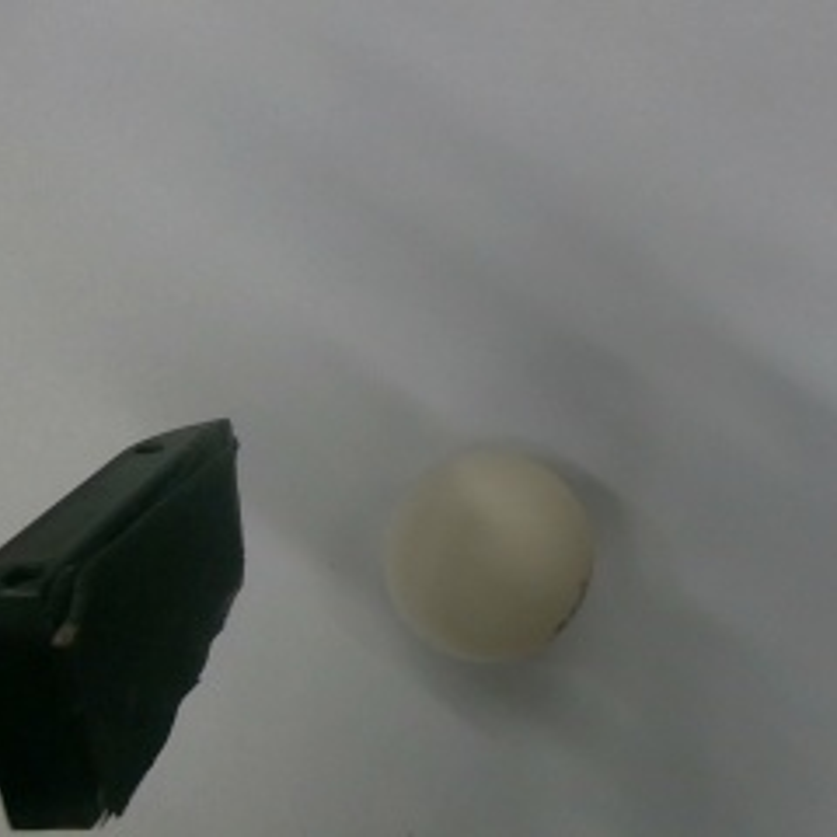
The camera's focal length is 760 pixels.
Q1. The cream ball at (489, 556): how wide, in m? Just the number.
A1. 0.035

